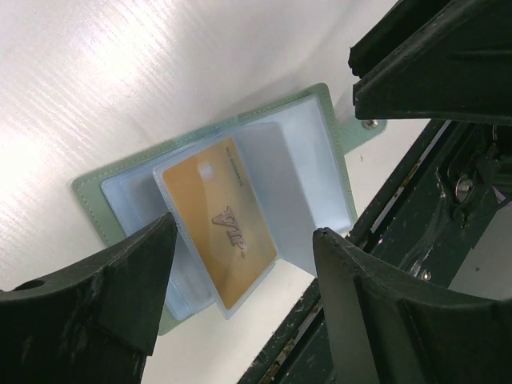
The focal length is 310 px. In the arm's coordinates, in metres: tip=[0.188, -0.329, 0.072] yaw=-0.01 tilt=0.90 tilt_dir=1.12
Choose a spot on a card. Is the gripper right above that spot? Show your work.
Card: at (209, 186)
Spot straight below the gripper: (224, 226)
Error right in the image ≈ -0.008 m
Error up in the image ≈ 0.022 m
Image right, in the arm's axes = (cos(yaw), sin(yaw)) = (cos(-0.01), sin(-0.01)) = (1.000, -0.010)
Image up, in the arm's axes = (-sin(yaw), cos(yaw)) = (0.010, 1.000)
Move = error right × image right + error up × image up = -0.008 × (1.000, -0.010) + 0.022 × (0.010, 1.000) = (-0.008, 0.022) m
New position = tip + move = (0.188, -0.329) + (-0.008, 0.022) = (0.180, -0.307) m
Distance to move = √((-0.008)² + 0.022²) = 0.023 m
Lined up (within 0.02 m)? 0.023 ≥ 0.02, so no
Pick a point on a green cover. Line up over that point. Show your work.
Green cover: at (88, 184)
Spot straight below the gripper: (224, 226)
Error right in the image ≈ -0.065 m
Error up in the image ≈ 0.023 m
Image right, in the arm's axes = (cos(yaw), sin(yaw)) = (cos(-0.01), sin(-0.01)) = (1.000, -0.010)
Image up, in the arm's axes = (-sin(yaw), cos(yaw)) = (0.010, 1.000)
Move = error right × image right + error up × image up = -0.065 × (1.000, -0.010) + 0.023 × (0.010, 1.000) = (-0.065, 0.024) m
New position = tip + move = (0.188, -0.329) + (-0.065, 0.024) = (0.123, -0.305) m
Distance to move = √((-0.065)² + 0.024²) = 0.069 m
Already lined up (within 0.02 m)? 0.069 ≥ 0.02, so no
